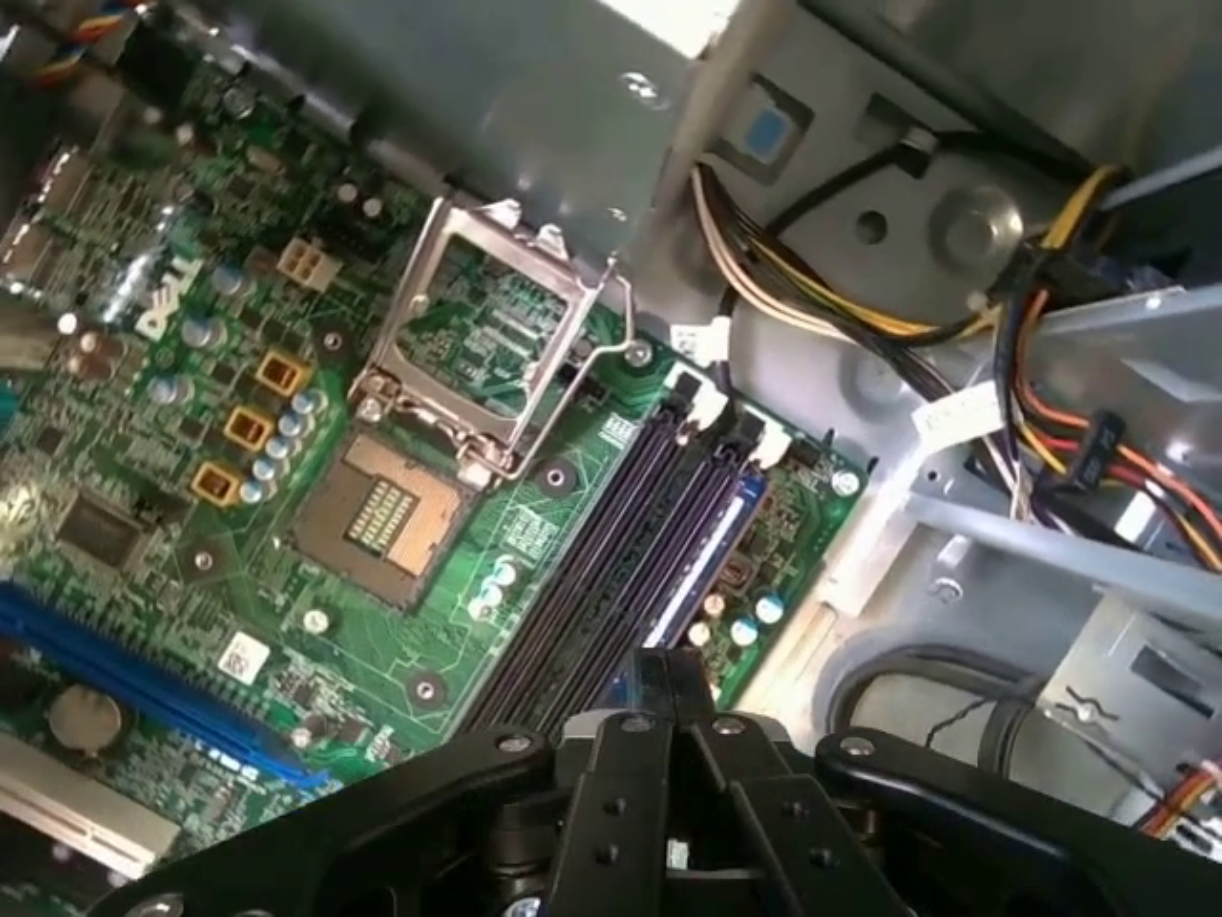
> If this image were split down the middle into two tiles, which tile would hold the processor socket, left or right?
Left
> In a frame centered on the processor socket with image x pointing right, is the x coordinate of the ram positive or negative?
Positive
